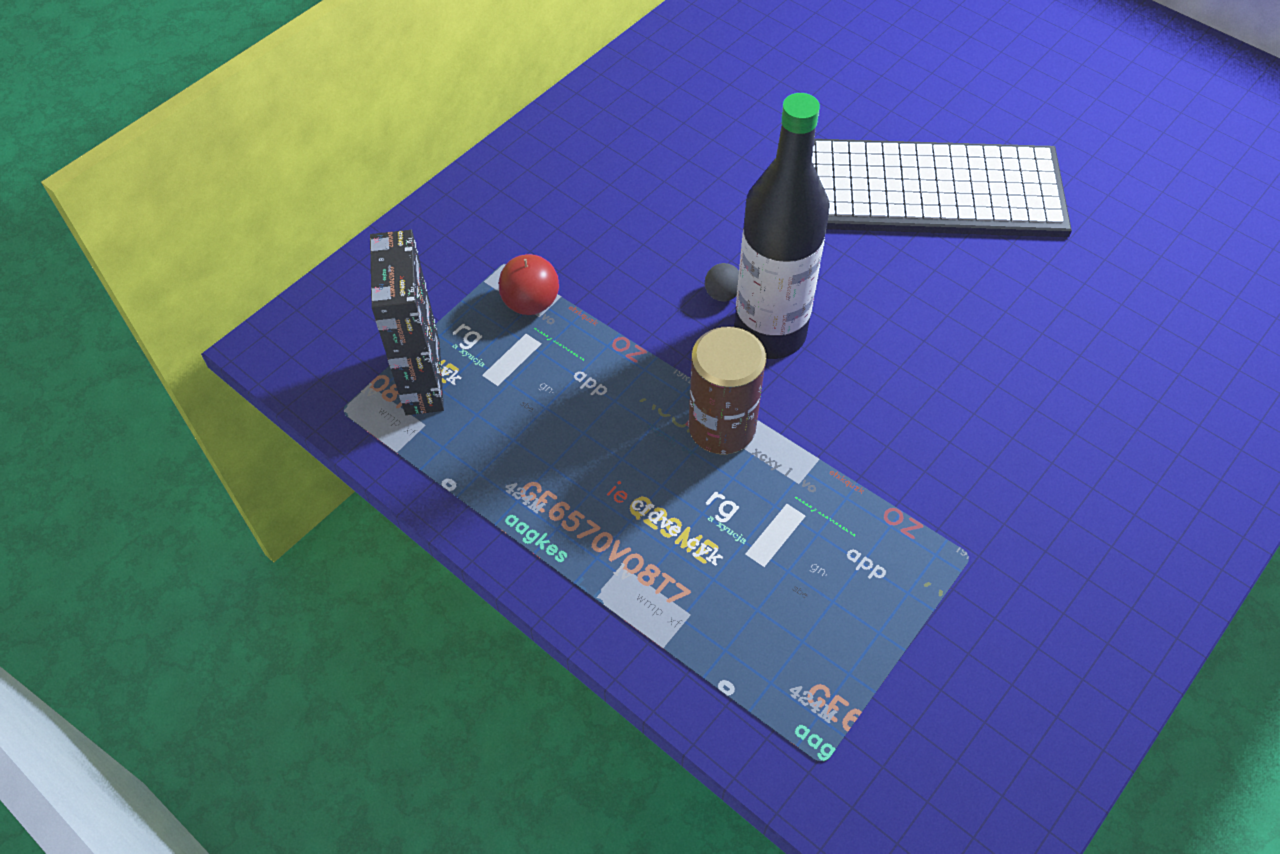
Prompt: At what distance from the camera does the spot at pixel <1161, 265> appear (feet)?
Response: 4.2 feet

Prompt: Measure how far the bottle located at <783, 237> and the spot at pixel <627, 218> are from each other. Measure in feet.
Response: 1.0 feet

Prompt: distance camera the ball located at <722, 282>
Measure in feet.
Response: 4.0 feet

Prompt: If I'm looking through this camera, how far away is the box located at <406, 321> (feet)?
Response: 3.4 feet

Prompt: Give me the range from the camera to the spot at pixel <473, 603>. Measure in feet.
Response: 5.8 feet

